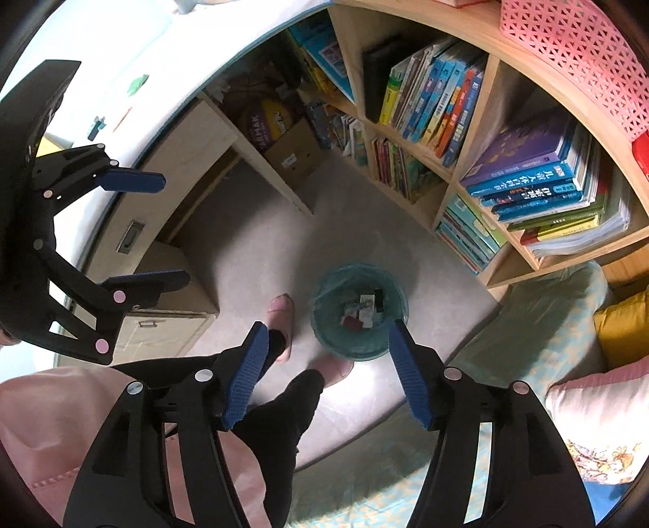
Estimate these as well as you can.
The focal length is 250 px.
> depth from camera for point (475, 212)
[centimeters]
About 59.1 centimeters.
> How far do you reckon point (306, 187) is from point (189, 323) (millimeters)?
It comes to 726 millimeters.
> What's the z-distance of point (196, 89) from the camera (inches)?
Somewhere near 8.7 inches.
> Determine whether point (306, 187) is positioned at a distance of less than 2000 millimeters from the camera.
Yes
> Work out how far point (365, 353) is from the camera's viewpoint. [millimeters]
614 millimeters or so.
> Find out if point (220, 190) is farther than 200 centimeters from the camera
No
